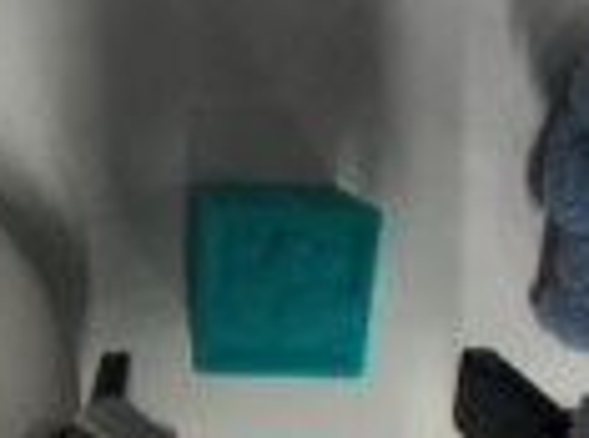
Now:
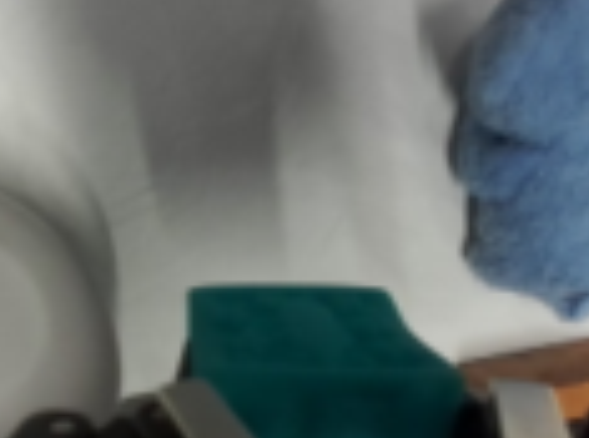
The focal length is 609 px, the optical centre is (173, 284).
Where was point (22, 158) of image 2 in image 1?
out of view
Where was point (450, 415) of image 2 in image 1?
on the gripper
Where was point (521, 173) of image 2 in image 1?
out of view
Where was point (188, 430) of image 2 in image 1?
on the gripper
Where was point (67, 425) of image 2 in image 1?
on the gripper
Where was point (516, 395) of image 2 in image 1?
on the gripper
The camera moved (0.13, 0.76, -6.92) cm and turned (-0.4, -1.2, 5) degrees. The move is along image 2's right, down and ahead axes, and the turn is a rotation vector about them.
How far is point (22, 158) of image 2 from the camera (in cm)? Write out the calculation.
Same point in image 1: out of view, so can't triangulate
Depth ≈ 29.0 cm
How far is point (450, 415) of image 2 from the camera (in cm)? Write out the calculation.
Same point in image 1: it moves with the camera, so can't triangulate
Depth ≈ 12.2 cm
